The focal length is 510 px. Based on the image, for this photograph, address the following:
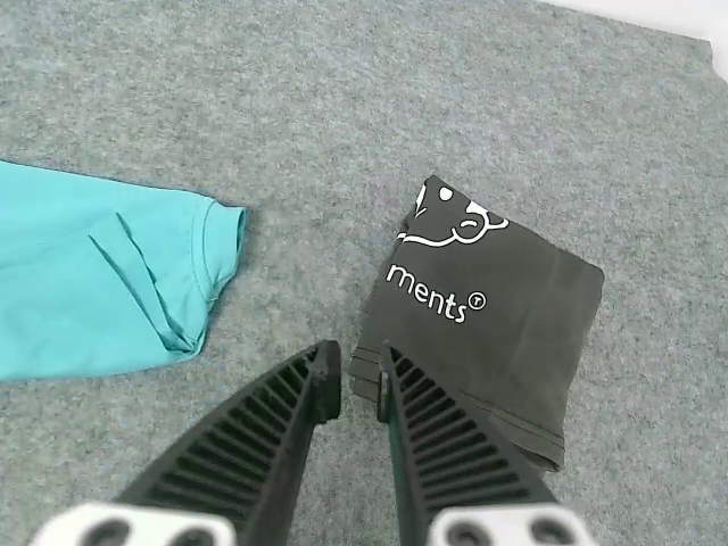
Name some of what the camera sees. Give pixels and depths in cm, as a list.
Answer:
- folded black shirt (490, 330): 35.5 cm

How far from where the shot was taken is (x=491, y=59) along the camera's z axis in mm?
463

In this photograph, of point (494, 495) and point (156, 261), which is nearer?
point (494, 495)

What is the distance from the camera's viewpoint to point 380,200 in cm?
38.8

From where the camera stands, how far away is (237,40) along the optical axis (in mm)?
403

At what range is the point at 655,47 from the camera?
52.4cm

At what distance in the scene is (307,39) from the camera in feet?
1.380

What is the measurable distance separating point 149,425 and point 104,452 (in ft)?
0.087

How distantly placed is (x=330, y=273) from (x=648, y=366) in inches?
10.11

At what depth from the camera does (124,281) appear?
32.2cm

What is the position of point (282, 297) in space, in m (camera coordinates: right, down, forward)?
(-0.062, 0.016, 0.346)

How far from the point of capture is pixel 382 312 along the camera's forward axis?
33.5 cm

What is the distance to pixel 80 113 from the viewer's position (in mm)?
352

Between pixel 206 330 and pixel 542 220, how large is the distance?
0.273 m

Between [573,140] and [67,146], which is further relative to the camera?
[573,140]

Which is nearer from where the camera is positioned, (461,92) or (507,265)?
(507,265)

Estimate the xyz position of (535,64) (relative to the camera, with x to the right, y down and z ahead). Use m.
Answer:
(0.148, -0.193, 0.475)

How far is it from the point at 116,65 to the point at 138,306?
0.600 ft
